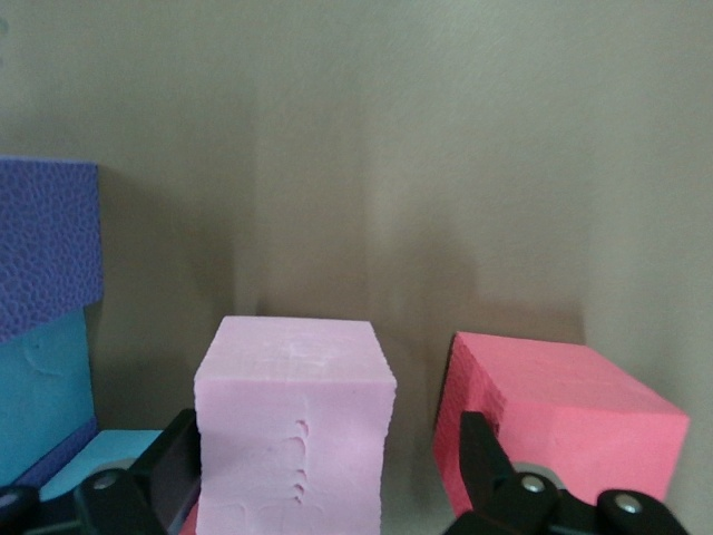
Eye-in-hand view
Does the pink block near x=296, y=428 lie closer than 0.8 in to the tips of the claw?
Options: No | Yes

No

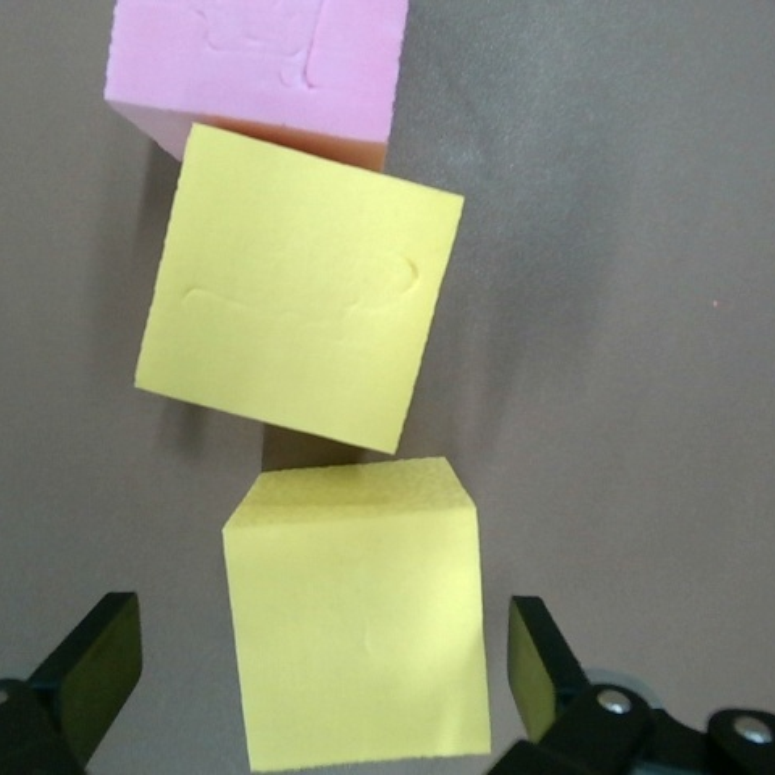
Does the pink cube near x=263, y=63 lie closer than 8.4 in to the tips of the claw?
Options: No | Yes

Yes

